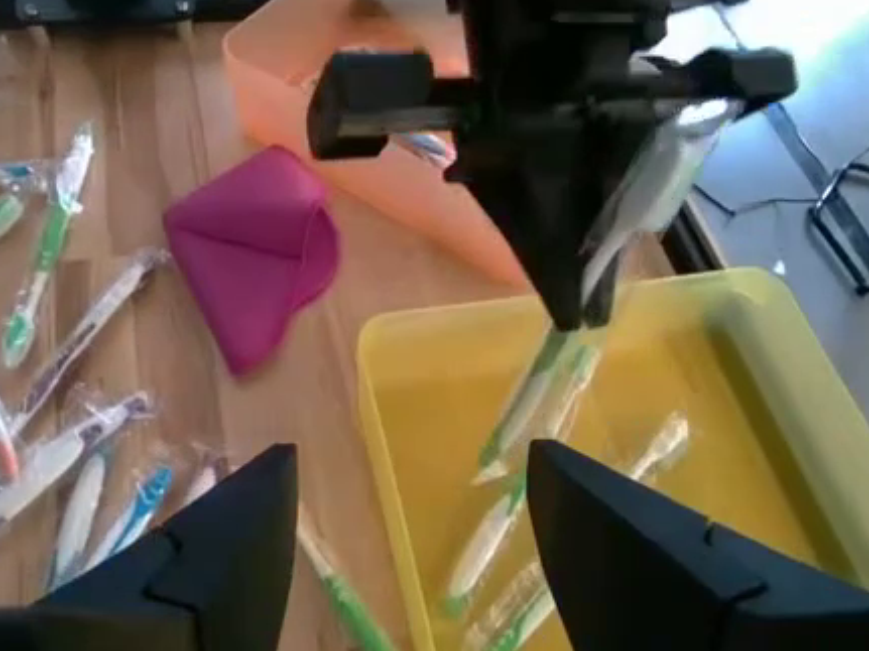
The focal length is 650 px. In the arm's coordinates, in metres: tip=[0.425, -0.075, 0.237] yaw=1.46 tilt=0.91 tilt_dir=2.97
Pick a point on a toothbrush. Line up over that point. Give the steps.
Toothbrush: pixel (63, 208)
Spot straight below the gripper: (345, 647)
Gap right in the picture: about -0.185 m
Gap up in the picture: about 0.248 m
Picture right, in the arm's axes = (cos(yaw), sin(yaw)) = (cos(1.46), sin(1.46)) = (0.111, 0.994)
Picture up, in the arm's axes = (-sin(yaw), cos(yaw)) = (-0.994, 0.111)
Move = gap right * picture right + gap up * picture up = -0.185 * (0.111, 0.994) + 0.248 * (-0.994, 0.111) = (-0.267, -0.156) m
Target = tip + move = (0.425, -0.075) + (-0.267, -0.156) = (0.158, -0.231) m
Length of the move = sqrt((-0.267)^2 + (-0.156)^2) = 0.309 m
Already lined up (within 0.02 m)? 0.309 >= 0.02, so no
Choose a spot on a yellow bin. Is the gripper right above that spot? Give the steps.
Yellow bin: pixel (714, 353)
Spot straight below the gripper: (345, 647)
Gap right in the picture: about 0.231 m
Gap up in the picture: about 0.175 m
Picture right, in the arm's axes = (cos(yaw), sin(yaw)) = (cos(1.46), sin(1.46)) = (0.111, 0.994)
Picture up, in the arm's axes = (-sin(yaw), cos(yaw)) = (-0.994, 0.111)
Move = gap right * picture right + gap up * picture up = 0.231 * (0.111, 0.994) + 0.175 * (-0.994, 0.111) = (-0.148, 0.249) m
Target = tip + move = (0.425, -0.075) + (-0.148, 0.249) = (0.277, 0.174) m
Length of the move = sqrt((-0.148)^2 + 0.249^2) = 0.290 m
Lined up (within 0.02 m)? 0.290 >= 0.02, so no
